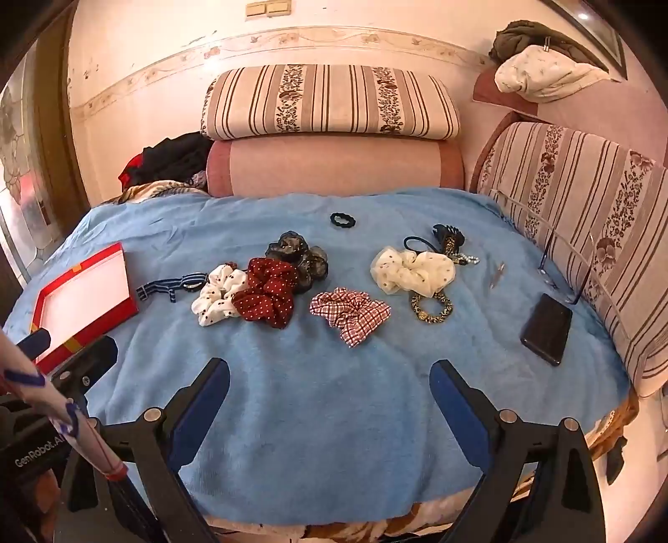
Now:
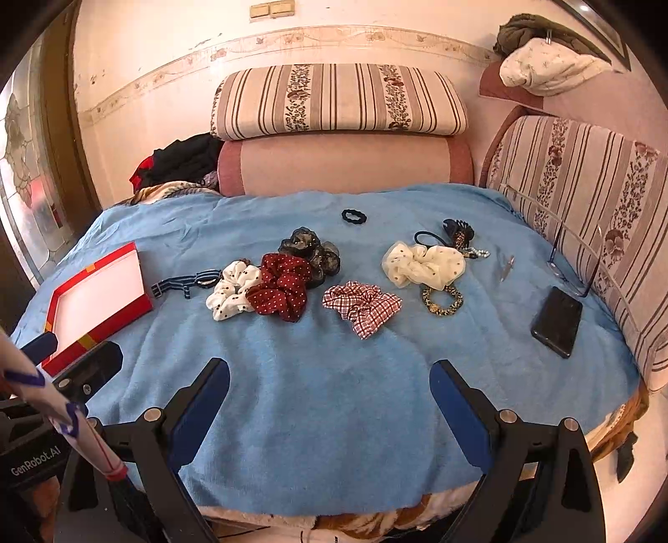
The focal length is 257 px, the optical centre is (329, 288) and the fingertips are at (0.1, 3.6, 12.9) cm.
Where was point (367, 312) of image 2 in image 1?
[356, 320]
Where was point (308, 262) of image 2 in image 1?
[295, 267]
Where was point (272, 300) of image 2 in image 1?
[259, 306]
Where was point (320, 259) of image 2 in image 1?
[307, 264]
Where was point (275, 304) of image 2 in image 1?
[262, 310]
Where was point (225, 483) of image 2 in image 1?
[212, 493]
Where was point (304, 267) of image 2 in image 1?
[291, 273]
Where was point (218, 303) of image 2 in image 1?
[204, 308]
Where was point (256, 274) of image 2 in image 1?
[243, 279]
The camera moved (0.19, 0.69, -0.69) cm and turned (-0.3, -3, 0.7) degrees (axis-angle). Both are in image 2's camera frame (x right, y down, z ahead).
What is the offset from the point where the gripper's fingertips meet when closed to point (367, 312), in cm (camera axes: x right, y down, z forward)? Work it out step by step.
In image 1: (356, 320)
Lens distortion: small
Without the rotation = (356, 320) rotated by (0.3, 3, -0.7) degrees = (370, 318)
Parallax in y = 318 - 312 = 6 px, too small to triangulate
Depth by eye ≈ 30.2 cm
Right of the camera = (x - centre x) × depth / focal length = (367 - 329) × 30.2 / 257 = 4.5 cm
Down from the camera = (y - centre y) × depth / focal length = (312 - 288) × 30.2 / 257 = 2.8 cm
From the fingertips = (right, down, depth) - fingertips = (4.5, 2.8, 30.2) - (0.1, 3.6, 12.9) = (4.4, -0.8, 17.3) cm
Would closing now pinch that exact spot? no
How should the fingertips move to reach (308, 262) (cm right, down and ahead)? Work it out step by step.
In image 1: (295, 267)
Lens distortion: small
Without the rotation = (295, 267) rotated by (0.3, 3, -0.7) degrees = (308, 266)
Parallax in y = 266 - 262 = 4 px, too small to triangulate
Depth by eye ≈ 36.3 cm
Right of the camera = (x - centre x) × depth / focal length = (308 - 329) × 36.3 / 257 = -3.0 cm
Down from the camera = (y - centre y) × depth / focal length = (262 - 288) × 36.3 / 257 = -3.7 cm
From the fingertips = (right, down, depth) - fingertips = (-3.0, -3.7, 36.3) - (0.1, 3.6, 12.9) = (-3.1, -7.3, 23.4) cm
Would closing now pinch that exact spot? no
